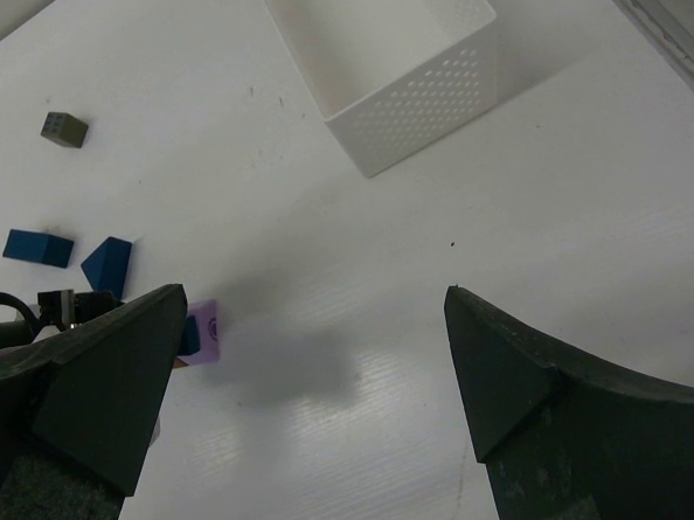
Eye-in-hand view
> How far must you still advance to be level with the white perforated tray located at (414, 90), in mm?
177
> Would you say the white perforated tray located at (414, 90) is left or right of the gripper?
right
